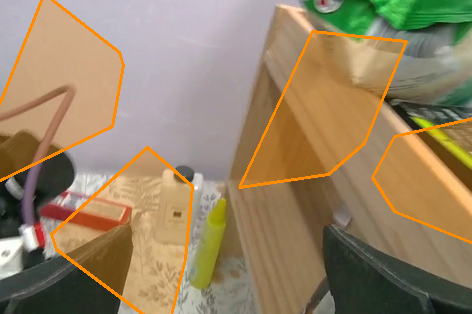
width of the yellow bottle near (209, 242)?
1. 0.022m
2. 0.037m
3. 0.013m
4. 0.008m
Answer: 2
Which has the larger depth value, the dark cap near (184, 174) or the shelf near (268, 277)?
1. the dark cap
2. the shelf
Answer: 1
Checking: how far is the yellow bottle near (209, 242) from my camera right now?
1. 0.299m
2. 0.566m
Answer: 2
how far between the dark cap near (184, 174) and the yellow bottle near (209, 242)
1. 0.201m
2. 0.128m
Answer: 2
